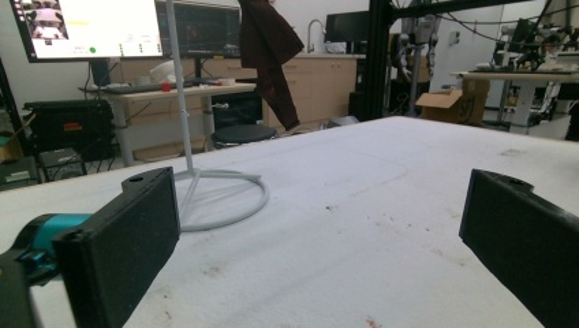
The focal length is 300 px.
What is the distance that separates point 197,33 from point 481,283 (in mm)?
1983

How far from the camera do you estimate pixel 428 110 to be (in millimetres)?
2225

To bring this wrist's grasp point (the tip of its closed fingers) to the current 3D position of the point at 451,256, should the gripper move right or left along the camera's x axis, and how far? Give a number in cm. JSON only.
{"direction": "right", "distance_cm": 10.9}

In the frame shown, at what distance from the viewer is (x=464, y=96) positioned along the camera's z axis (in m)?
2.15

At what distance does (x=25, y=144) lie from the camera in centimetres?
219.7

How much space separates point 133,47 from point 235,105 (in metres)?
1.43

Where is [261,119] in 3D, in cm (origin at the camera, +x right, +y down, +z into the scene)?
(-29.7, -46.7, 311.9)

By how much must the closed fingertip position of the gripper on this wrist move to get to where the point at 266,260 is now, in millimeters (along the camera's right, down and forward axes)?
(-26, 62, 100)

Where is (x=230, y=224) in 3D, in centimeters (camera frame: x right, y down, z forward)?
(-5.2, 5.3, 26.0)

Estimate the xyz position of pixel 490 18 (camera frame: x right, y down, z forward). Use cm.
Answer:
(244.5, -177.0, 357.2)

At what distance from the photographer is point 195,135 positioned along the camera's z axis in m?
2.06

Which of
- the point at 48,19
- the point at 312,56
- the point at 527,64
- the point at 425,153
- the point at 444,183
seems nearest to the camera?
the point at 444,183

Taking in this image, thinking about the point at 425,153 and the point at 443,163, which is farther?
the point at 425,153

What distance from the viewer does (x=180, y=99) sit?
0.924ft

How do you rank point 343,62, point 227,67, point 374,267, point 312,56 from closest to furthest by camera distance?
point 374,267, point 227,67, point 312,56, point 343,62

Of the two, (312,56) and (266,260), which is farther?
(312,56)

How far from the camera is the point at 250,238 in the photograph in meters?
0.24

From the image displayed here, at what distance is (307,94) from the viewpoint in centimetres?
322.6

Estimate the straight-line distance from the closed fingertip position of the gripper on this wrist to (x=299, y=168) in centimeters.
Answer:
28.1

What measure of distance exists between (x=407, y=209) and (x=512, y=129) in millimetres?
1986

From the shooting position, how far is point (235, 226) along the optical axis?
0.26m

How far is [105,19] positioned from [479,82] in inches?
95.55

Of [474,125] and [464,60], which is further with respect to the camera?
[464,60]

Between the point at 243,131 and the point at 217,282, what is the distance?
1.25 metres

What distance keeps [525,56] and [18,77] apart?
3.61 metres

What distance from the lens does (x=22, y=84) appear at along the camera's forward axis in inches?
93.32

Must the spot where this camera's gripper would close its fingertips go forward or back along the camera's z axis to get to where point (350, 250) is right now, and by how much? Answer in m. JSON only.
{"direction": "forward", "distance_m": 0.110}
